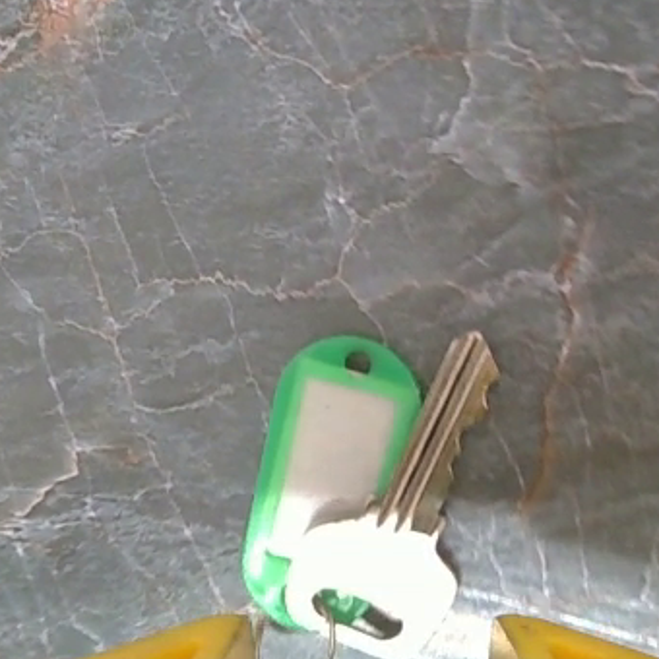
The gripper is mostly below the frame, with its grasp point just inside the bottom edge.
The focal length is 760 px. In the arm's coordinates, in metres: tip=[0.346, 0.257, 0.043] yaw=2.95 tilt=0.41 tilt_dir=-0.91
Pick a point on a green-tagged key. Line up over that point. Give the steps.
Green-tagged key: at (347, 400)
Going straight down, the gripper lands at: (417, 573)
Offset right in the image ≈ -0.011 m
Offset up in the image ≈ 0.025 m
Image right, in the arm's axes = (cos(yaw), sin(yaw)) = (cos(2.95), sin(2.95)) = (-0.982, 0.190)
Image up, in the arm's axes = (-sin(yaw), cos(yaw)) = (-0.190, -0.982)
Move = offset right × image right + offset up × image up = -0.011 × (-0.982, 0.190) + 0.025 × (-0.190, -0.982) = (0.006, -0.027) m
New position = tip + move = (0.346, 0.257) + (0.006, -0.027) = (0.352, 0.230) m
Length of the move = √(0.006² + (-0.027)²) = 0.028 m
Lined up before moving (within 0.02 m)? 0.028 ≥ 0.02, so no
